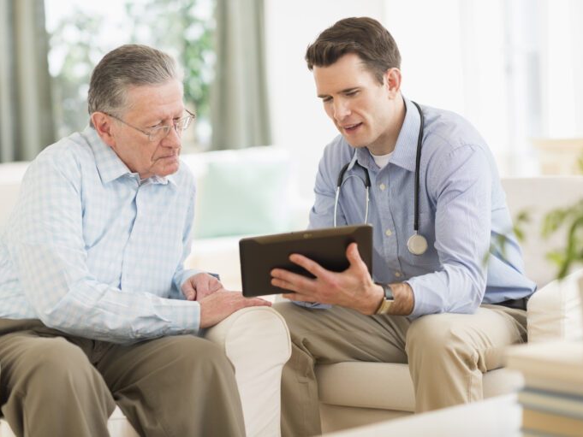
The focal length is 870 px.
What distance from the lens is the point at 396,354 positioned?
2333 mm

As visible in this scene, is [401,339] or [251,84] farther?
[251,84]

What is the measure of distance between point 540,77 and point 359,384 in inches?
141

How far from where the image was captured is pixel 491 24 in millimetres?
5578

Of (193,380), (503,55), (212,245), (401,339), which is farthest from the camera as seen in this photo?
(503,55)

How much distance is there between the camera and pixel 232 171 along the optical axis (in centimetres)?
478

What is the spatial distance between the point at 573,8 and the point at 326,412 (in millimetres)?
3425

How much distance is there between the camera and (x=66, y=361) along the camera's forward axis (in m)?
1.82

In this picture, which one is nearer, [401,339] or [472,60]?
[401,339]

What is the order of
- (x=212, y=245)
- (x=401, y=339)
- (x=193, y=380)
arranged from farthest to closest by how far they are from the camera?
(x=212, y=245), (x=401, y=339), (x=193, y=380)

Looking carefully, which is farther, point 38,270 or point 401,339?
point 401,339

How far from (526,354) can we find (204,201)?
141 inches

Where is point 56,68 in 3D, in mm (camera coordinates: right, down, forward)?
(-1485, -949, 5495)

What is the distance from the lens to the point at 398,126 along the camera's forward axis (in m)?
2.48

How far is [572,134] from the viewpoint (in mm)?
5047

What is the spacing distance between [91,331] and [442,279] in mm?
853

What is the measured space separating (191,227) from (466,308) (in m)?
0.80

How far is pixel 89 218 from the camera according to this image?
2138 millimetres

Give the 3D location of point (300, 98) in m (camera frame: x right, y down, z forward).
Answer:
(0.06, -0.88, 6.32)

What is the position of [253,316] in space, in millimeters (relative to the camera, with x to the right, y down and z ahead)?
(-91, 237, 2087)

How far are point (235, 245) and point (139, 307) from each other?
2486 mm

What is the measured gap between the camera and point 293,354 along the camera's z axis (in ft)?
7.63

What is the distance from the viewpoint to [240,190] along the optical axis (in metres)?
4.78
